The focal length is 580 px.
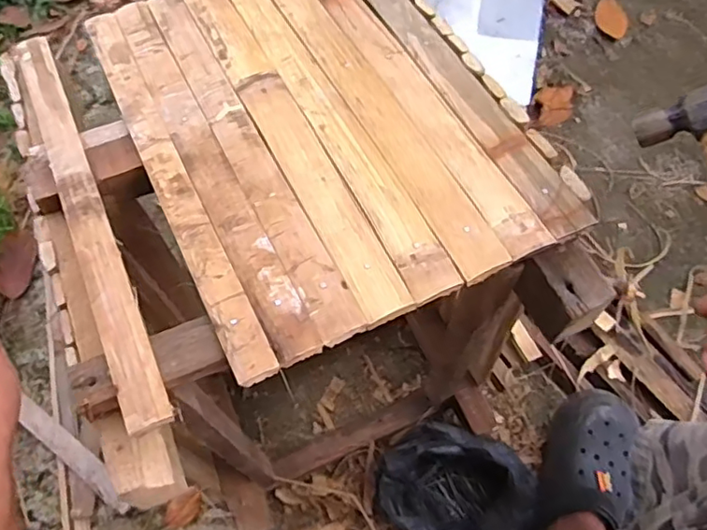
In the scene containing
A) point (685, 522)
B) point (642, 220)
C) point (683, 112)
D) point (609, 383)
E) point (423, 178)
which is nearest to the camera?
point (683, 112)

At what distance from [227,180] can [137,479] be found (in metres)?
0.215

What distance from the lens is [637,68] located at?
46.12 inches

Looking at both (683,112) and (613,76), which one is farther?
(613,76)

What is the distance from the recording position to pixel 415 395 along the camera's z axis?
85.6 centimetres

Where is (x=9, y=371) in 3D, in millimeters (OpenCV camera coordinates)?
(-195, 60, 327)

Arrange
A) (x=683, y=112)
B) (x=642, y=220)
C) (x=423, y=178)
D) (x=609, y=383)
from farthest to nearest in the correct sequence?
1. (x=642, y=220)
2. (x=609, y=383)
3. (x=423, y=178)
4. (x=683, y=112)

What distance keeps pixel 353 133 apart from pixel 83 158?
0.697 ft

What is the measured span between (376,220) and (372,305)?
0.221 feet

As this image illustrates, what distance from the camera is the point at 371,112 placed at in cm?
46.1

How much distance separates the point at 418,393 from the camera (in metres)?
0.857

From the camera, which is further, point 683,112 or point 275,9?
point 275,9

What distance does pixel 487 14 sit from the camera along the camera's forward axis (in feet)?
3.931

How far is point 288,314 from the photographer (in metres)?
0.380

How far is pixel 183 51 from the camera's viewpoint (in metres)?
0.502

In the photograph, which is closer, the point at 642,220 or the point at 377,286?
the point at 377,286

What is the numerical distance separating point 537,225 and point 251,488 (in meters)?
0.513

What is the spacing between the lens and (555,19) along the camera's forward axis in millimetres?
1217

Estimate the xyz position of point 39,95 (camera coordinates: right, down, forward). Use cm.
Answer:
(-26.5, -14.3, 48.2)

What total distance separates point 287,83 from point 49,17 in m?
0.975

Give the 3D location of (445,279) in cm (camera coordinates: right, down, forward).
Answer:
(6.1, 1.0, 39.1)

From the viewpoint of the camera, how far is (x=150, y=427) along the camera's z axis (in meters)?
0.347

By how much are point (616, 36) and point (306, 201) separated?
1.066 metres
